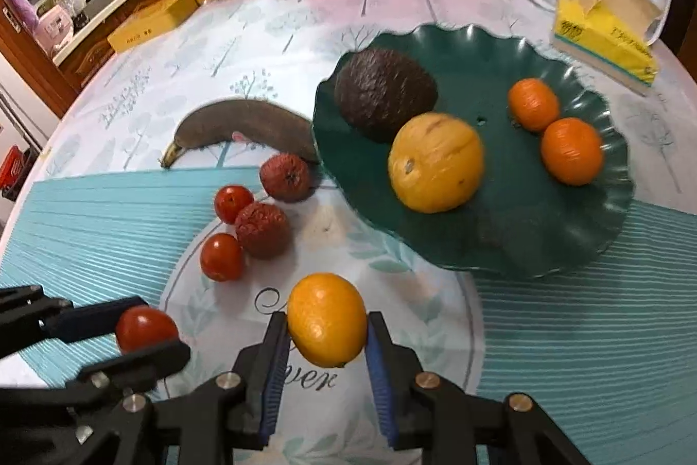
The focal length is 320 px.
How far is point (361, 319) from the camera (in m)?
0.10
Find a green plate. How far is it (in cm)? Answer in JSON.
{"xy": [557, 240], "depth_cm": 14.6}
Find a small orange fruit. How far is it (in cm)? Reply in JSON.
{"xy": [326, 326], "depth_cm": 9.9}
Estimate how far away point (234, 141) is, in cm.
24.7
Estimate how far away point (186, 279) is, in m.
0.20
